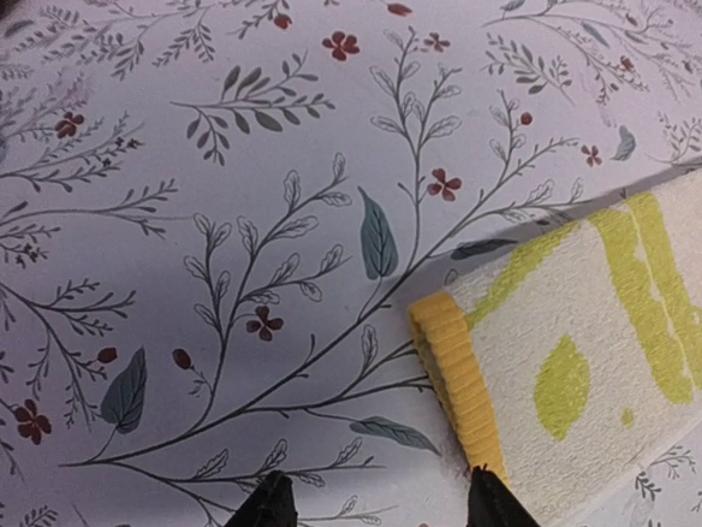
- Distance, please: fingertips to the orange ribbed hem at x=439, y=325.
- 55 mm
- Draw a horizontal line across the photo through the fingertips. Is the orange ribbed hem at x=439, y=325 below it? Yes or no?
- no
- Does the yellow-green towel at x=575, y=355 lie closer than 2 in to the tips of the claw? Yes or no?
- no
